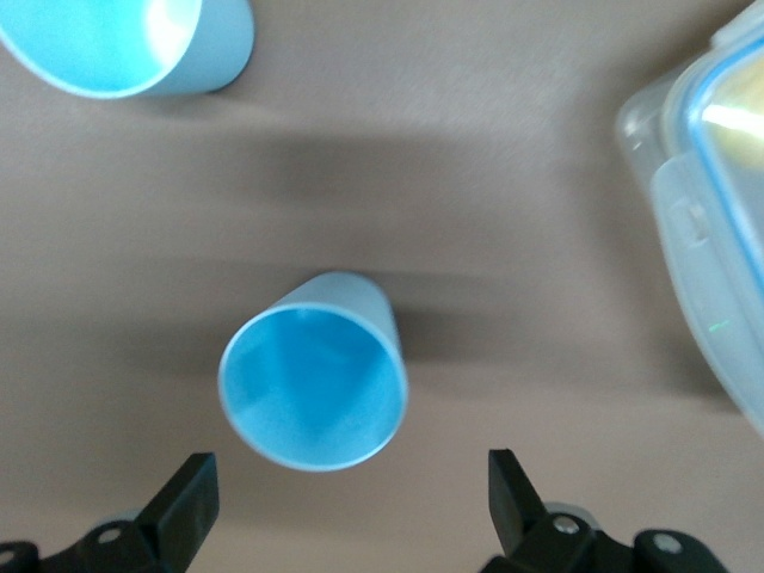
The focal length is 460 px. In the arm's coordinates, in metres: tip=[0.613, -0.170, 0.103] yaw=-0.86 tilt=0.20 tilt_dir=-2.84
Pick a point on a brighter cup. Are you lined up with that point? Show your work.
Brighter cup: at (313, 380)
Spot straight below the gripper: (379, 336)
Error right in the picture ≈ -0.034 m
Error up in the picture ≈ -0.017 m
Picture right, in the arm's axes = (cos(yaw), sin(yaw)) = (cos(-0.86), sin(-0.86)) = (0.652, -0.758)
Picture up, in the arm's axes = (-sin(yaw), cos(yaw)) = (0.758, 0.652)
Move = error right × picture right + error up × picture up = -0.034 × (0.652, -0.758) + (-0.017) × (0.758, 0.652) = (-0.035, 0.015) m
Goal = tip + move = (0.613, -0.170) + (-0.035, 0.015) = (0.578, -0.155) m
Distance to move = √((-0.035)² + 0.015²) = 0.038 m
Lined up (within 0.02 m)? 0.038 ≥ 0.02, so no
